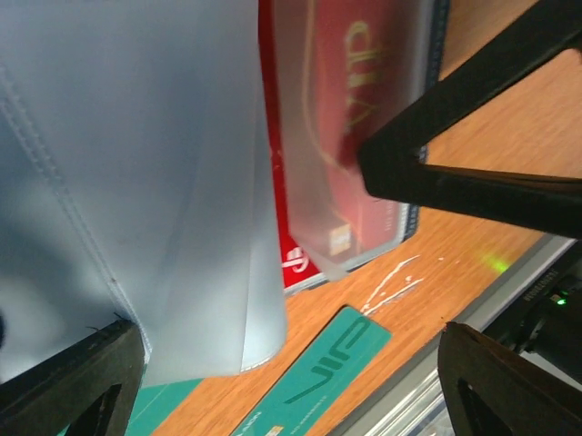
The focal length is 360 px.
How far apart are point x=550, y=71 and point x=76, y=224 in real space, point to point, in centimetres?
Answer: 19.2 cm.
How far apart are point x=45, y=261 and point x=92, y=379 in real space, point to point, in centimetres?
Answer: 3.2 cm.
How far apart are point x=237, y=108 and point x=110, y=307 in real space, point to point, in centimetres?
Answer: 6.4 cm.
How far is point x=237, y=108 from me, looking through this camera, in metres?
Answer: 0.086 m.
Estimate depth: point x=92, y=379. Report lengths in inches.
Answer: 2.9 in.
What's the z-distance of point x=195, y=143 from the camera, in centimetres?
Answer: 8.6 cm.
